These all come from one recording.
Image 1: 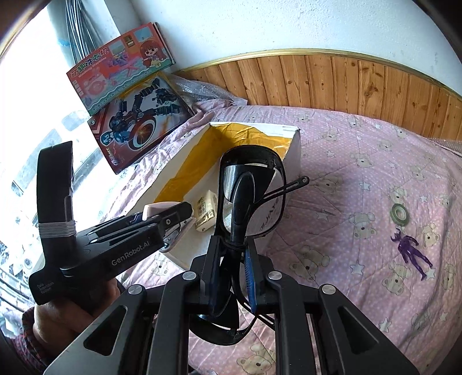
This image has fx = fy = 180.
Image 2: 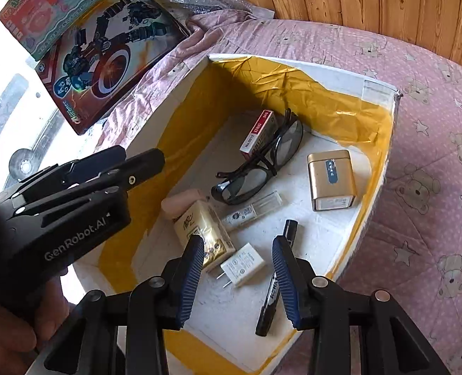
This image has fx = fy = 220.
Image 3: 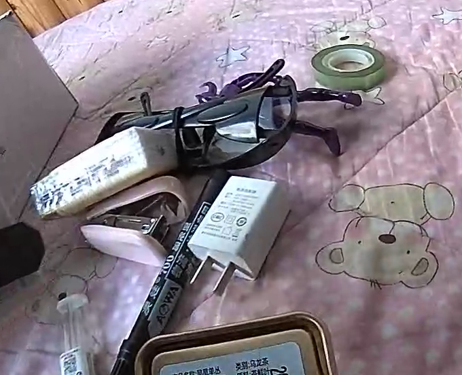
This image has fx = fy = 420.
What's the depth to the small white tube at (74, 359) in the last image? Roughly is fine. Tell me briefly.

About 18 cm.

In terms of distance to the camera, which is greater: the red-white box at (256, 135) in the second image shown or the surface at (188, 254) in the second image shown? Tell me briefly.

Looks like the red-white box at (256, 135) in the second image shown.

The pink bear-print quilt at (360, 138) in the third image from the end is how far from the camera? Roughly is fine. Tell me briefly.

39 cm.

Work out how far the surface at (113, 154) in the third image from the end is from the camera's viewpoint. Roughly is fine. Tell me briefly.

It's 63 cm away.

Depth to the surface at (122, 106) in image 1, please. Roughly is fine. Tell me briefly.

Estimated at 62 cm.

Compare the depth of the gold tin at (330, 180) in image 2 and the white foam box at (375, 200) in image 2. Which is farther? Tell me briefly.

The gold tin lies farther out.

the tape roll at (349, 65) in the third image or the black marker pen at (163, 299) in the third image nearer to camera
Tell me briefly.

Pretty sure it's the black marker pen.

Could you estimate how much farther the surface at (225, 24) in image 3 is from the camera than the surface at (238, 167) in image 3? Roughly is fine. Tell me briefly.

Estimated 16 cm.

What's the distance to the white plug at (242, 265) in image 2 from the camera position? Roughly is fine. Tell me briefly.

22 cm, roughly.

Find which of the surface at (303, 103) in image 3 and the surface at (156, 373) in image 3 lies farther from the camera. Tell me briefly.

The surface at (303, 103) in image 3 is the farther one.

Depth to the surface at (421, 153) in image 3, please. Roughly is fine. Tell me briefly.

Looks like 20 cm.

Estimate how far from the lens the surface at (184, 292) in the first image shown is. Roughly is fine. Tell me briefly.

The surface at (184, 292) in the first image shown sits about 7 cm away.

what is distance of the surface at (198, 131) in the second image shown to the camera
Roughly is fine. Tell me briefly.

About 29 cm from the camera.

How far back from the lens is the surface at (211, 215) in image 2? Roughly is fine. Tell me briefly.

Looks like 25 cm.

